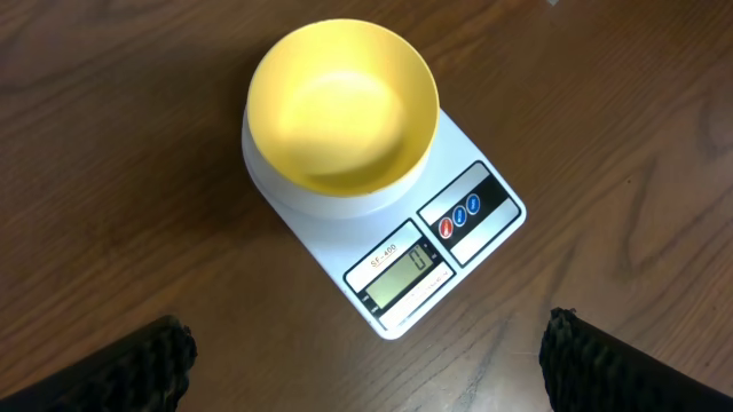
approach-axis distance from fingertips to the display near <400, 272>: 6.1 inches
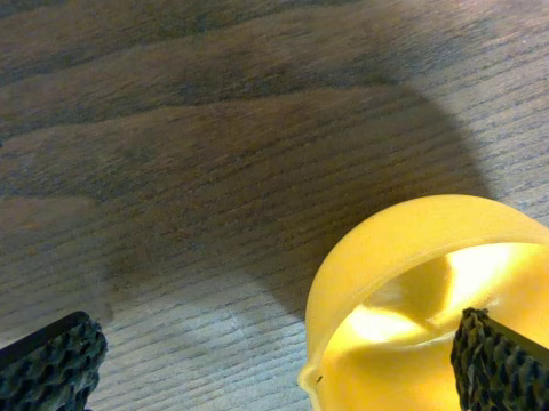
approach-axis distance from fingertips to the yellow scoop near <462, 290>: 0.4 inches
